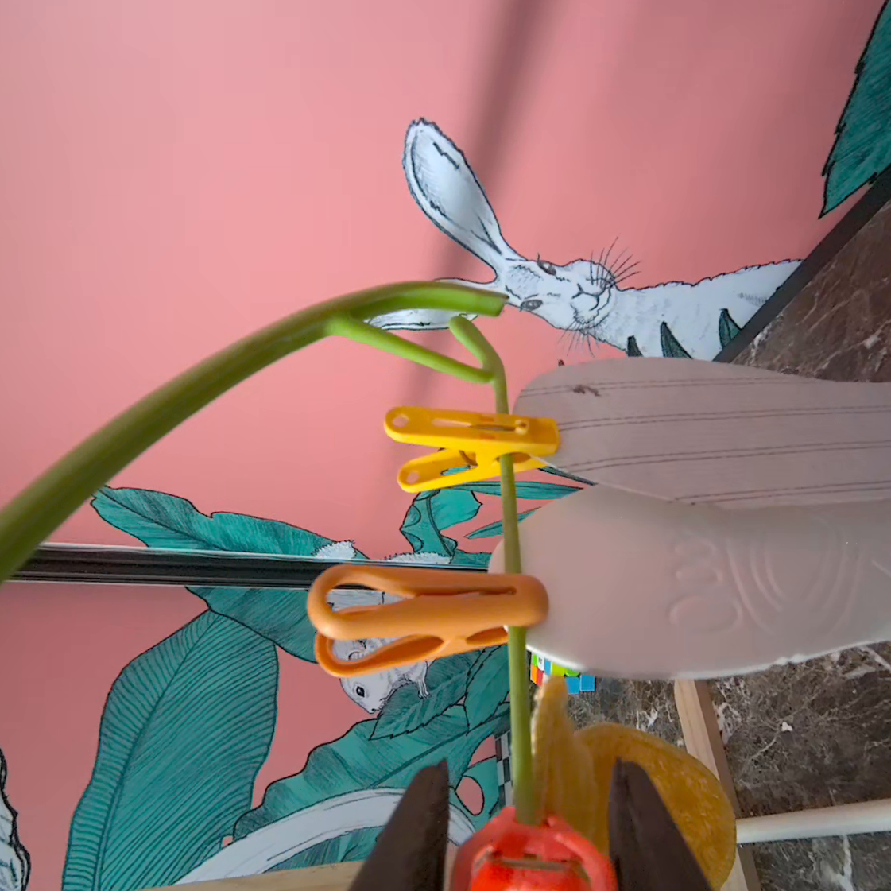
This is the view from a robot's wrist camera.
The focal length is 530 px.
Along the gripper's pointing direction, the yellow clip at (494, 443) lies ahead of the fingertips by 5.7 centimetres.
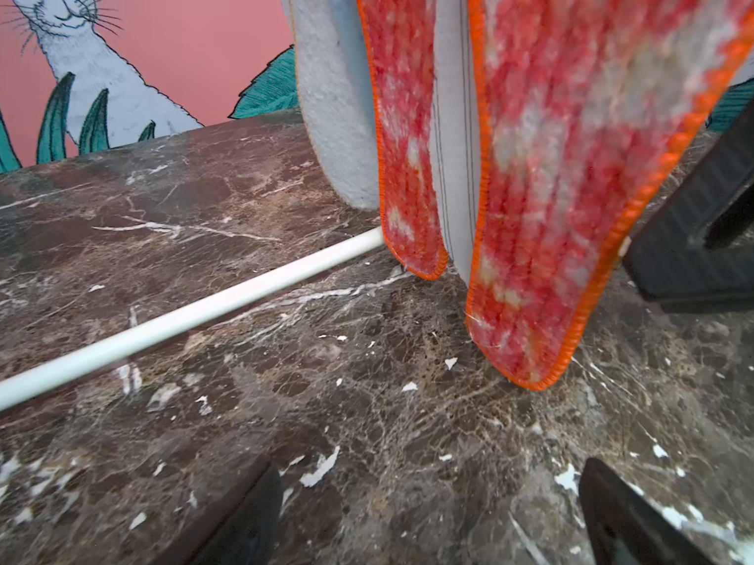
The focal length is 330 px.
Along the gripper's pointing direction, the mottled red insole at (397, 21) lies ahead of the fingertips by 10.8 centimetres.
